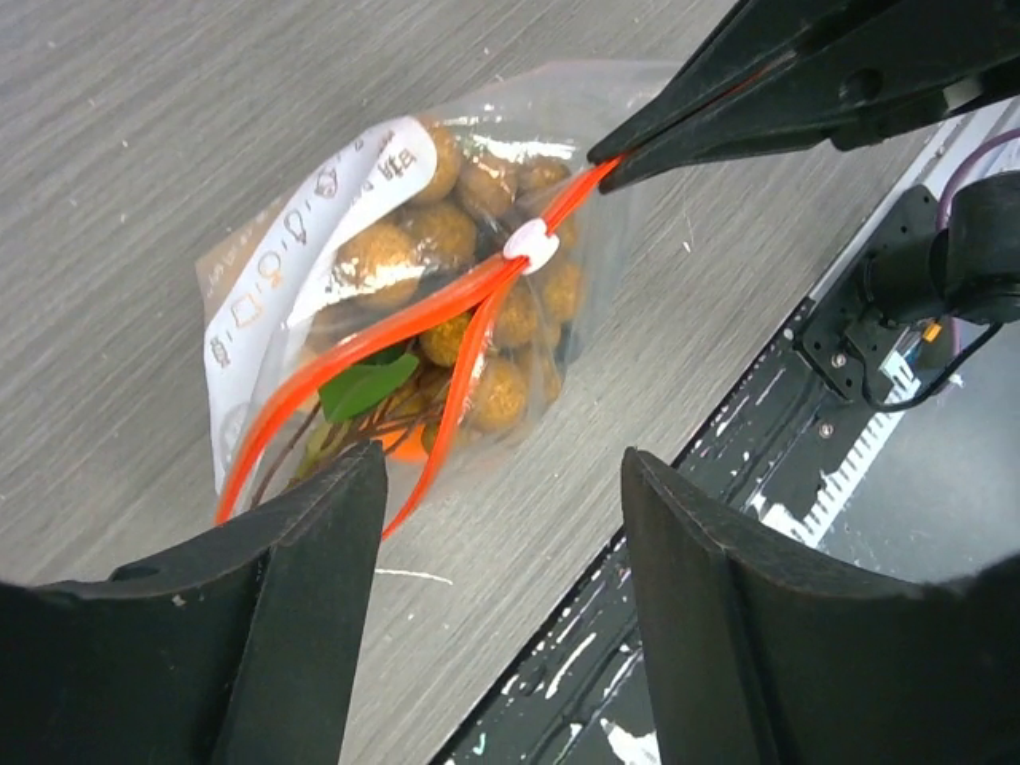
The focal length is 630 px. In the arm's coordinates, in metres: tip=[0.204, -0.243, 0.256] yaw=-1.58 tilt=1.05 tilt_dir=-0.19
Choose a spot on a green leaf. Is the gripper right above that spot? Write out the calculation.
Green leaf: at (368, 389)
Spot straight below the gripper: (383, 467)
Gap right in the image ≈ -0.027 m
Gap up in the image ≈ 0.023 m
Image right, in the arm's axes = (cos(yaw), sin(yaw)) = (cos(-1.58), sin(-1.58)) = (-0.009, -1.000)
Image up, in the arm's axes = (-sin(yaw), cos(yaw)) = (1.000, -0.009)
Move = gap right * image right + gap up * image up = -0.027 * (-0.009, -1.000) + 0.023 * (1.000, -0.009) = (0.023, 0.027) m
New position = tip + move = (0.204, -0.243) + (0.023, 0.027) = (0.227, -0.216) m
Length of the move = sqrt(0.023^2 + 0.027^2) = 0.035 m
Lined up (within 0.02 m)? 0.035 >= 0.02, so no
